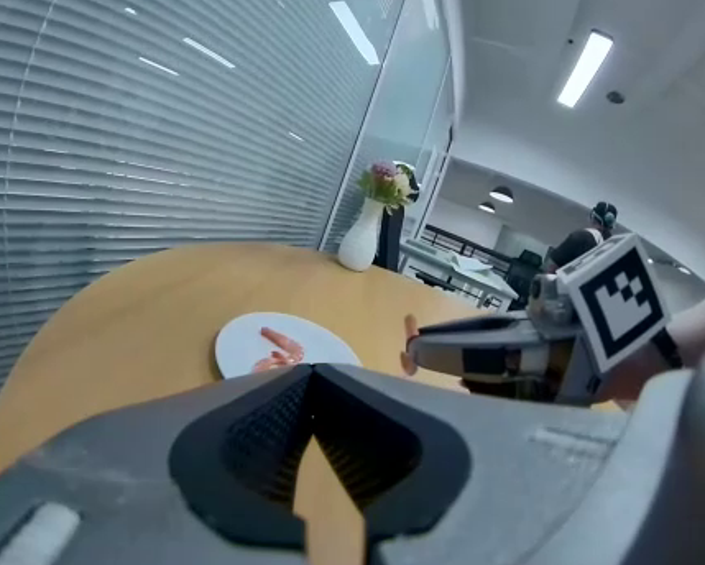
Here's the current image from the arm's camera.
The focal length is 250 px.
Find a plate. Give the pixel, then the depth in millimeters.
<250, 342>, 236 millimetres
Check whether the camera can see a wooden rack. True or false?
false
